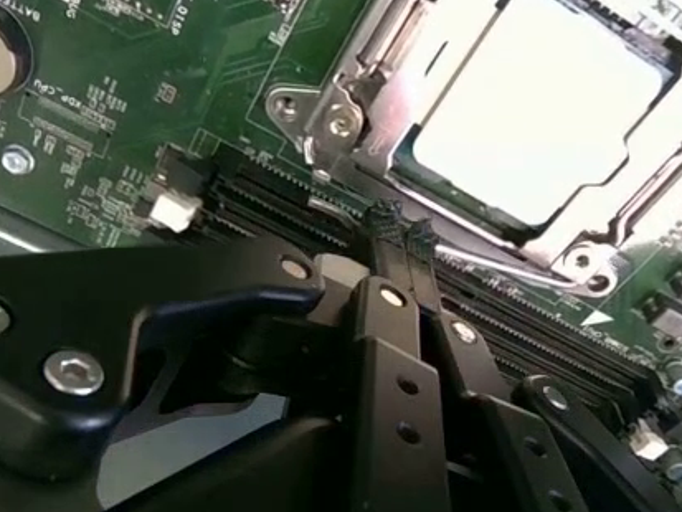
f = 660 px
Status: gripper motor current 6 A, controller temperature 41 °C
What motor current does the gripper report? 6 A
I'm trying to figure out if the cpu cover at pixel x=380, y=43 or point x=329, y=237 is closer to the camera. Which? the cpu cover at pixel x=380, y=43
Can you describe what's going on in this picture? A black robotic gripper reaches over a green computer circuit board. Its textured fingertips are close together above a row of long black slots, next to a metal-framed processor socket with a bright, shiny top. Small components and printed white markings are scattered around the board.
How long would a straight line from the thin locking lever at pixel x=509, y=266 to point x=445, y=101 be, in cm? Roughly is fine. 5 cm
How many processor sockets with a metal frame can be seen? One
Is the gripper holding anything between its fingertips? Nothing that can be seen
